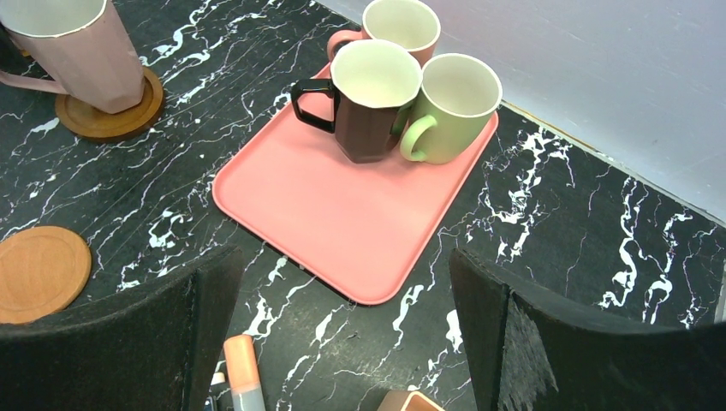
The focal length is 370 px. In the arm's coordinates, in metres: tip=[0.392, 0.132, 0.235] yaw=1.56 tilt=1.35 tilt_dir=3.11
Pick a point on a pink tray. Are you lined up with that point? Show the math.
Pink tray: at (348, 216)
Going straight down, the gripper lands at: (329, 337)
Offset right in the image ≈ 0.017 m
Offset up in the image ≈ 0.122 m
Image right, in the arm's axes = (cos(yaw), sin(yaw)) = (cos(1.56), sin(1.56)) = (0.011, 1.000)
Image up, in the arm's axes = (-sin(yaw), cos(yaw)) = (-1.000, 0.011)
Move = offset right × image right + offset up × image up = 0.017 × (0.011, 1.000) + 0.122 × (-1.000, 0.011) = (-0.122, 0.018) m
Target = tip + move = (0.392, 0.132) + (-0.122, 0.018) = (0.270, 0.150) m
Length of the move = √((-0.122)² + 0.018²) = 0.123 m
Lined up (within 0.02 m)? 0.123 ≥ 0.02, so no
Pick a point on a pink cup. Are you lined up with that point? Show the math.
Pink cup: at (71, 34)
Going straight down, the gripper lands at: (329, 337)
Offset right in the image ≈ -0.225 m
Offset up in the image ≈ 0.219 m
Image right, in the arm's axes = (cos(yaw), sin(yaw)) = (cos(1.56), sin(1.56)) = (0.011, 1.000)
Image up, in the arm's axes = (-sin(yaw), cos(yaw)) = (-1.000, 0.011)
Move = offset right × image right + offset up × image up = -0.225 × (0.011, 1.000) + 0.219 × (-1.000, 0.011) = (-0.221, -0.223) m
Target = tip + move = (0.392, 0.132) + (-0.221, -0.223) = (0.171, -0.091) m
Length of the move = √((-0.221)² + (-0.223)²) = 0.314 m
Lined up (within 0.02 m)? 0.314 ≥ 0.02, so no
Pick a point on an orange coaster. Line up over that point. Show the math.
Orange coaster: at (44, 253)
Going straight down, the gripper lands at: (329, 337)
Offset right in the image ≈ -0.265 m
Offset up in the image ≈ 0.069 m
Image right, in the arm's axes = (cos(yaw), sin(yaw)) = (cos(1.56), sin(1.56)) = (0.011, 1.000)
Image up, in the arm's axes = (-sin(yaw), cos(yaw)) = (-1.000, 0.011)
Move = offset right × image right + offset up × image up = -0.265 × (0.011, 1.000) + 0.069 × (-1.000, 0.011) = (-0.072, -0.264) m
Target = tip + move = (0.392, 0.132) + (-0.072, -0.264) = (0.320, -0.132) m
Length of the move = √((-0.072)² + (-0.264)²) = 0.274 m
Lined up to begin with (within 0.02 m)? 0.274 ≥ 0.02, so no
